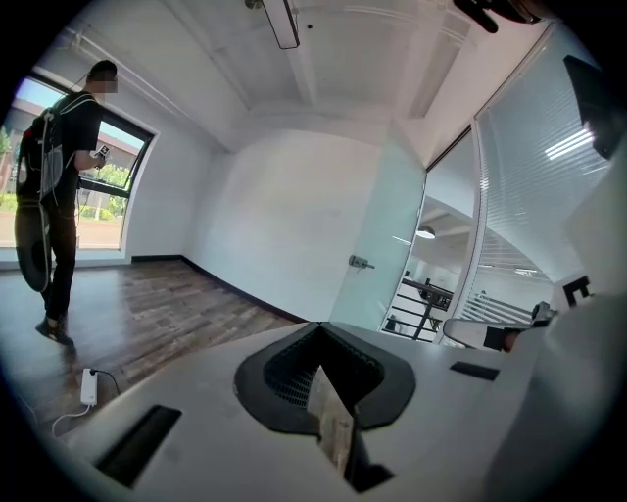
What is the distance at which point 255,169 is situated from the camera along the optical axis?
1847 millimetres

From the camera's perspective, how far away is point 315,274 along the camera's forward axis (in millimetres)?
1731

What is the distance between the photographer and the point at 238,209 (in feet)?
6.199

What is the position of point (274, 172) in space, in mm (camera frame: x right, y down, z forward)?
(-557, -1028, 1798)

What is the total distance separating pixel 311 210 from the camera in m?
1.729

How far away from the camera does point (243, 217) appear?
1877 millimetres

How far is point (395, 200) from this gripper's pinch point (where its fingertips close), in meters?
1.296

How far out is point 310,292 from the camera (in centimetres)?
174.6

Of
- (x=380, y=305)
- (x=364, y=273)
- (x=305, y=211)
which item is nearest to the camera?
(x=364, y=273)

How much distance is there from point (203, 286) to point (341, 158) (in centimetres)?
249.5

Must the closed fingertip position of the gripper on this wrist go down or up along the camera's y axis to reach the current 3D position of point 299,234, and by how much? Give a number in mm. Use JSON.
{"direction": "up", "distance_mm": 227}

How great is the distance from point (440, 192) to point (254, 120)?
3006mm

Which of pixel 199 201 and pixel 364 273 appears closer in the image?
pixel 364 273

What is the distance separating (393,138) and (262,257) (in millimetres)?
1892

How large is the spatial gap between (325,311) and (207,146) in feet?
9.964

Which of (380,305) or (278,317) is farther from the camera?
(278,317)

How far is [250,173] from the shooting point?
1.858 metres

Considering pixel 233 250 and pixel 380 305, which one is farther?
pixel 233 250

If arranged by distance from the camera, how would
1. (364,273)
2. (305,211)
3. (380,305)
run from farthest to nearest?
(305,211) → (380,305) → (364,273)

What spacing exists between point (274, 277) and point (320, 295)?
2.023 ft

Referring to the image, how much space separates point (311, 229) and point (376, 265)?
2.889ft

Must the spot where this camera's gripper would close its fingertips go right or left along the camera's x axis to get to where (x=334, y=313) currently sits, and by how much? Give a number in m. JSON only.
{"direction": "right", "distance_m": 0.117}

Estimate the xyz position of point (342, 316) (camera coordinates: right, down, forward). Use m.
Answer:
(0.192, 0.501, 1.043)

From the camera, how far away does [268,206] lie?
5.949 feet

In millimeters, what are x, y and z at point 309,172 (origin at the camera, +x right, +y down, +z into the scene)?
(-96, -968, 1727)

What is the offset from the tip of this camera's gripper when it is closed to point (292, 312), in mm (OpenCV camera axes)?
(-317, 749, 1677)

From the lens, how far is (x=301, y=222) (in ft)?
5.735
